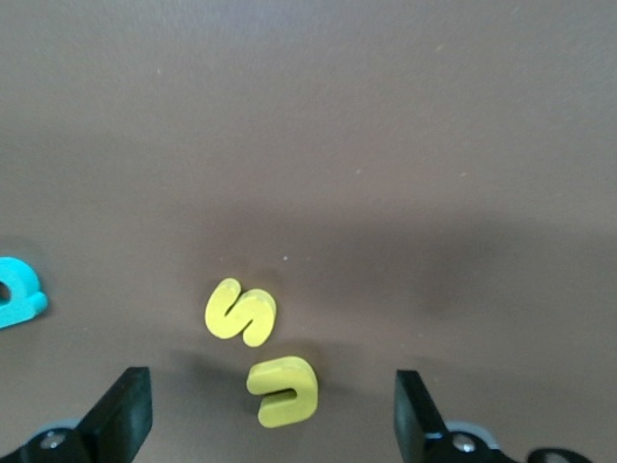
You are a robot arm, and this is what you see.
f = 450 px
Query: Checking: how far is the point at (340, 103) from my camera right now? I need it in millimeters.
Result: 149 mm.
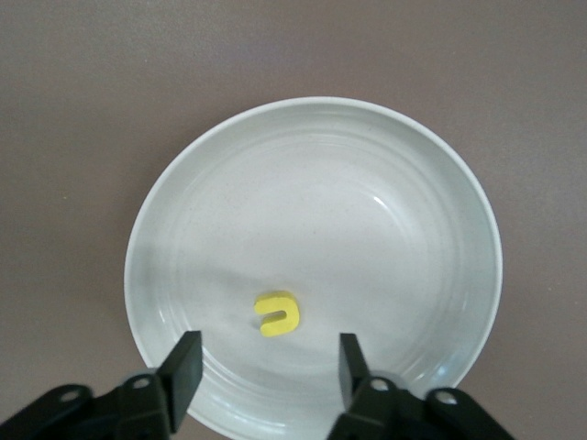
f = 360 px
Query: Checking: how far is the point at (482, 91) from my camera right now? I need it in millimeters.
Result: 193 mm.
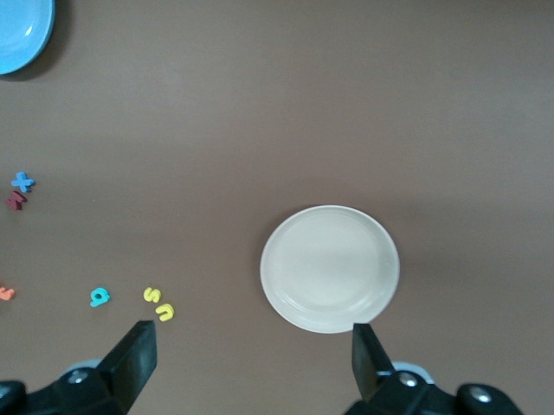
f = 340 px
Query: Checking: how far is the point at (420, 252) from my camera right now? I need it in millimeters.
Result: 492 mm.
